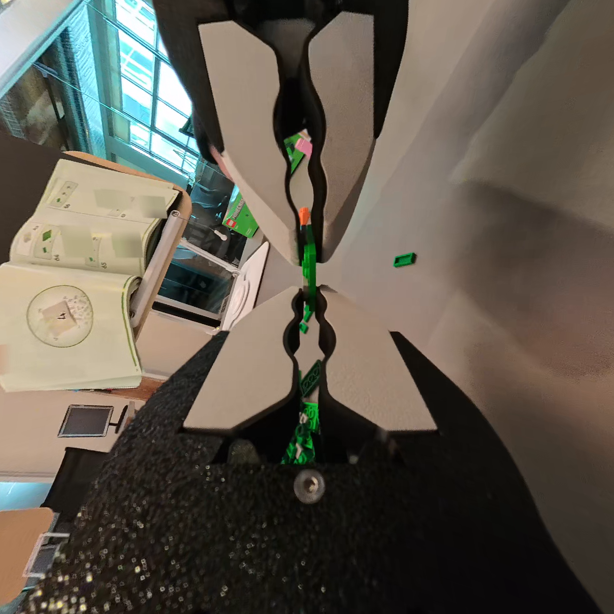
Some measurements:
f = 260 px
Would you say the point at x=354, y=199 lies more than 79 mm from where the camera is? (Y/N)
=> Y
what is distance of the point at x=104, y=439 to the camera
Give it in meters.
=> Its depth is about 2.930 m.
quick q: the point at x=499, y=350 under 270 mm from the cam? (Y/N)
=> Y
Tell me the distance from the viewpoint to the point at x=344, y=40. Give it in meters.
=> Roughly 0.096 m from the viewpoint.
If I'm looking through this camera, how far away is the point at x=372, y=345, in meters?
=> Close to 0.089 m.
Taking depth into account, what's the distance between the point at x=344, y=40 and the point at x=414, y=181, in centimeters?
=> approx 13.4 cm
